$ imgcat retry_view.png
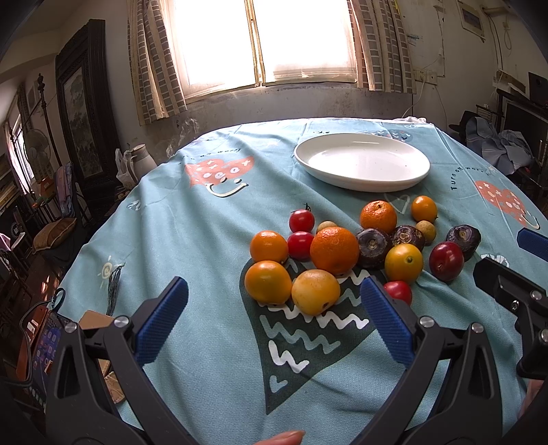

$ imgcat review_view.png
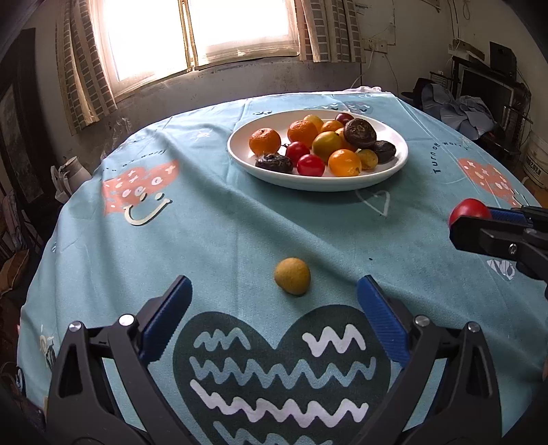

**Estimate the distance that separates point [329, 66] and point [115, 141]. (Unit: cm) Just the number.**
121.7

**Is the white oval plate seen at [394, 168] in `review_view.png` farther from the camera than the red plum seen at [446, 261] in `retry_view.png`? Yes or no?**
yes

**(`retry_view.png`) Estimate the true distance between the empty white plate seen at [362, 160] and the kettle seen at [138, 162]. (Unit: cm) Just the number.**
98.8

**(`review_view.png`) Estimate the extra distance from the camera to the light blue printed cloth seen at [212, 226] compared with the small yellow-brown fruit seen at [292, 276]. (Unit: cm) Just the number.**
6.2

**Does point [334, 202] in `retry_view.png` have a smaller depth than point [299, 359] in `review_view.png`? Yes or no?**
no

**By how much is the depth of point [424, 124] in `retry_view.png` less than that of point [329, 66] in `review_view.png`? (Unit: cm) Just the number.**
37.7

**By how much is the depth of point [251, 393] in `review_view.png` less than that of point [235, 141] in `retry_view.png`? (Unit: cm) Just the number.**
43.0

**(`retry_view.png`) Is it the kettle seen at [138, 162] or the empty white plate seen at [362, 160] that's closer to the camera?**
empty white plate

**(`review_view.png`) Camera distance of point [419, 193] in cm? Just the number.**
20.6

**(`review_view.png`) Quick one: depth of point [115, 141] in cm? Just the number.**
82.2

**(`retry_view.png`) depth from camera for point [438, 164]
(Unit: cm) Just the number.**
32.7

